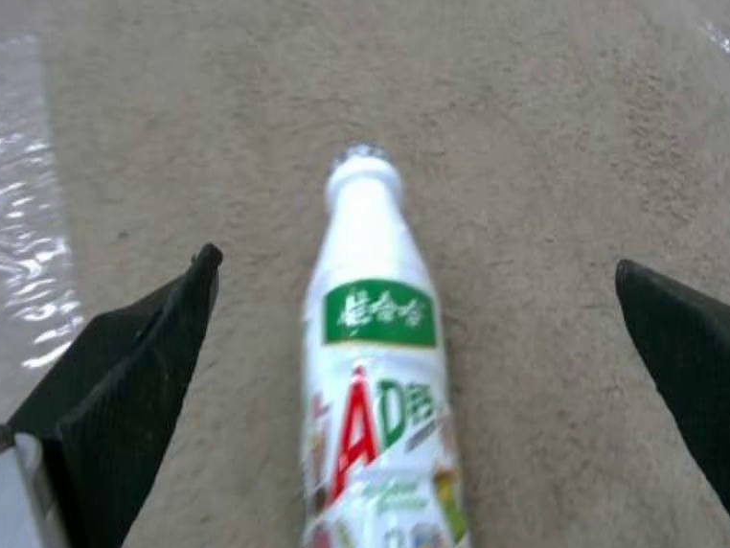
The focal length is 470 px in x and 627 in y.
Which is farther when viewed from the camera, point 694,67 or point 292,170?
point 694,67

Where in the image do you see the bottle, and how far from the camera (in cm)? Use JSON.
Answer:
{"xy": [374, 377], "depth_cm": 14.3}

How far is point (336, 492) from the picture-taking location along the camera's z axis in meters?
0.133

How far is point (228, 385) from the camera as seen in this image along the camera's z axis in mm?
191

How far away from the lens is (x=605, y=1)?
313 mm

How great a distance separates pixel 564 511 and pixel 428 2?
0.234m

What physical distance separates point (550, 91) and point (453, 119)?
0.214 ft

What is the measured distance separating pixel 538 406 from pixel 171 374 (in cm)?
15.7

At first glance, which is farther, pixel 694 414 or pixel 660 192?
pixel 660 192

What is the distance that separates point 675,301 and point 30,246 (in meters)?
0.242

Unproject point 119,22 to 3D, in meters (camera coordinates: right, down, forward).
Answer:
(-0.138, -0.106, 0.270)

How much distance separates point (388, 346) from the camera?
0.147m

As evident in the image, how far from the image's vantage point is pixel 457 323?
0.210m

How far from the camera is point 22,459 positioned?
68 millimetres

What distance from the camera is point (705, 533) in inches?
7.22

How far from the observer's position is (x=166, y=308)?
0.100 m

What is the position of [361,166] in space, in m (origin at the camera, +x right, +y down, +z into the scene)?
(-0.001, -0.032, 0.186)

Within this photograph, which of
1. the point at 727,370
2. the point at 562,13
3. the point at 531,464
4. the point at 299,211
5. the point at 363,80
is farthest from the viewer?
the point at 562,13
